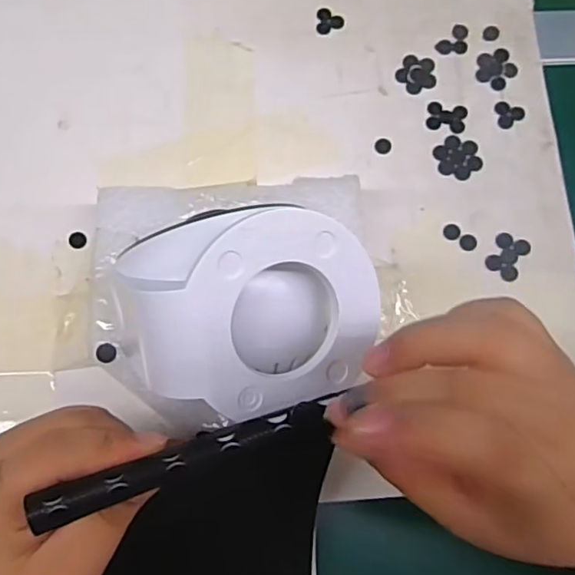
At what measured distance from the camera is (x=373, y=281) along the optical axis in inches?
9.44

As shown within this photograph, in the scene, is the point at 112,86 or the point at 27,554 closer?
the point at 27,554

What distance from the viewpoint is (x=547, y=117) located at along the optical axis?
0.39 metres

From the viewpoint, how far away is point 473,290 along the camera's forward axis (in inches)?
13.91

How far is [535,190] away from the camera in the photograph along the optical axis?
1.230 feet

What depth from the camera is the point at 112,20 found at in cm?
38.3

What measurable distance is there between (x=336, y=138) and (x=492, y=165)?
0.10 meters

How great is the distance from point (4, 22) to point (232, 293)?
0.29m

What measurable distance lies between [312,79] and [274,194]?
0.11 metres

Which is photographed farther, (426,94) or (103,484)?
(426,94)

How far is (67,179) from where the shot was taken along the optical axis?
1.163 ft

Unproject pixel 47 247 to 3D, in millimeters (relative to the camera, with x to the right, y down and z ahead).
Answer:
(-145, -24, 341)

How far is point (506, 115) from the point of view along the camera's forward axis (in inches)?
15.23

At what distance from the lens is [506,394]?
6.87 inches

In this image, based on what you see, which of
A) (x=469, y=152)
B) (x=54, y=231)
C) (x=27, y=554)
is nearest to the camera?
(x=27, y=554)

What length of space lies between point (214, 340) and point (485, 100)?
27.4 cm

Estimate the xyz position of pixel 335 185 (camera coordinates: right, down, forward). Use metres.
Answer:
(0.026, -0.056, 0.326)

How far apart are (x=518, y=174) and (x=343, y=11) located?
15.8 centimetres

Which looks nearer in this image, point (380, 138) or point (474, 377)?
point (474, 377)

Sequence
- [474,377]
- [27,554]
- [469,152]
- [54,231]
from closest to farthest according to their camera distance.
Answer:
[474,377], [27,554], [54,231], [469,152]

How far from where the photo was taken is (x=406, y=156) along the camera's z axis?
0.38 m

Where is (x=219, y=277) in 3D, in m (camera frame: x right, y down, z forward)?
(-0.025, -0.004, 0.210)

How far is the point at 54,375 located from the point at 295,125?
21.2 centimetres
